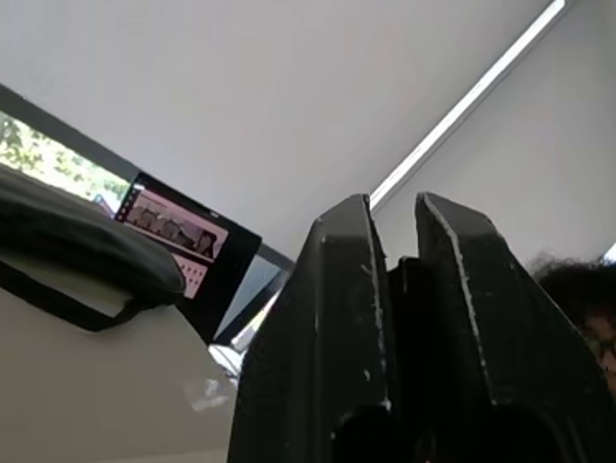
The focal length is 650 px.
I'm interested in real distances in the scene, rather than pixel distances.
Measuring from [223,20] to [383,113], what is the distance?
0.482m

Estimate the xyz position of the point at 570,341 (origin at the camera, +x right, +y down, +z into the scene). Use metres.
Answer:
(0.027, 0.011, 0.065)

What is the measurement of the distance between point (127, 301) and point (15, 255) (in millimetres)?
150

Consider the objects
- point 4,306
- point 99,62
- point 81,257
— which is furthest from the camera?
point 99,62

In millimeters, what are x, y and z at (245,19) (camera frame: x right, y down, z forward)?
(-103, -347, 1047)

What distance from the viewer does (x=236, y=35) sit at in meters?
1.059

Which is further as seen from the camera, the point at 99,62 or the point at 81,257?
the point at 99,62

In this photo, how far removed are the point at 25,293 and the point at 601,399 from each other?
0.522 m

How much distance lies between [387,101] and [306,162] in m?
0.222

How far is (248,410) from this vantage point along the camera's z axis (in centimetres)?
6.4

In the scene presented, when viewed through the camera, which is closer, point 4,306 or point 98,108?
point 4,306

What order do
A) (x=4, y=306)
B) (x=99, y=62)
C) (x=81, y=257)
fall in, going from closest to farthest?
(x=4, y=306) < (x=81, y=257) < (x=99, y=62)

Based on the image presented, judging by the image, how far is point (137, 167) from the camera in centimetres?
106.4

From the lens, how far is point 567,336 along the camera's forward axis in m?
0.066

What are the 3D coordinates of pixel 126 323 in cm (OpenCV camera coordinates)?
(-17.3, 8.7, 64.1)

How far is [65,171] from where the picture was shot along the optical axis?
3.156 ft

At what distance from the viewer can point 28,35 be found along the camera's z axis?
81.8 centimetres

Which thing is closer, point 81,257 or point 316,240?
point 316,240

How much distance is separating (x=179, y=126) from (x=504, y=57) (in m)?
0.849

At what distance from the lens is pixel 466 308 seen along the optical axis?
0.067 metres

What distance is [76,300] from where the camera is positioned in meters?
0.551

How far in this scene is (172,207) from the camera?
101.9cm

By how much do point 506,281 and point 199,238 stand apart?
105.2 cm
